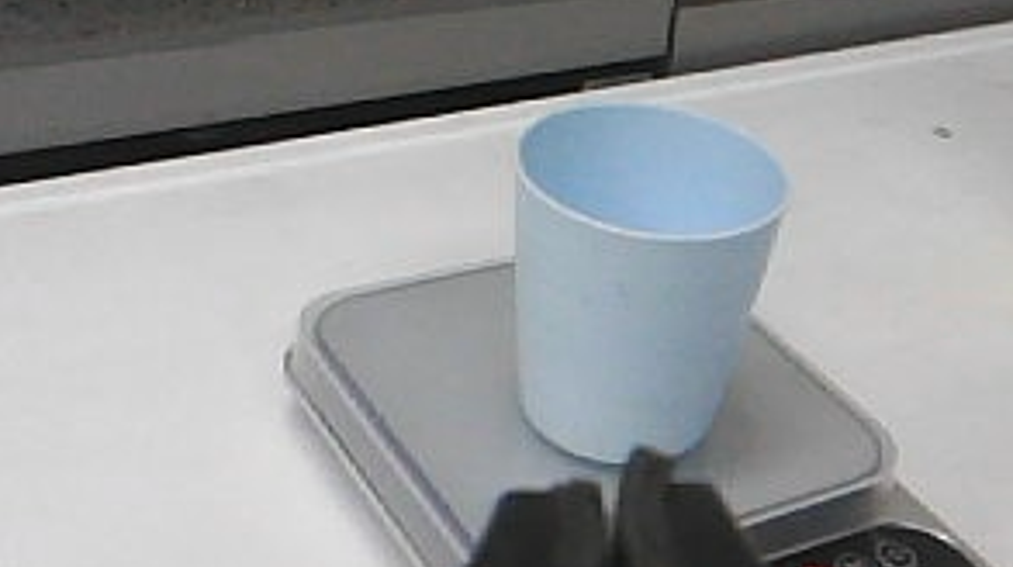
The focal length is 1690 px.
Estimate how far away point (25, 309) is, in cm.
56.9
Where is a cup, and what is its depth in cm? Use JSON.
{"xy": [651, 205], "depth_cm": 48.9}
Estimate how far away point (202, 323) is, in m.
0.572
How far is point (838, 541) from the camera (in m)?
0.481
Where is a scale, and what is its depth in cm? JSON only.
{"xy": [406, 368], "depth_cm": 50.1}
